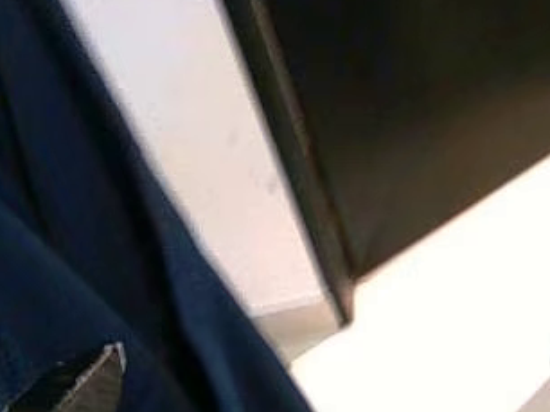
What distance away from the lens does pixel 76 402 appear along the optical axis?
91 mm

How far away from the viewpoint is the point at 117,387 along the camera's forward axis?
0.106 metres

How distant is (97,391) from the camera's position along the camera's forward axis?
99 millimetres

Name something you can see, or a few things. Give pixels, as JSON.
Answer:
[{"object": "cloth", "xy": [62, 310]}]

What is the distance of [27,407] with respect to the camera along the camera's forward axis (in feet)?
0.291
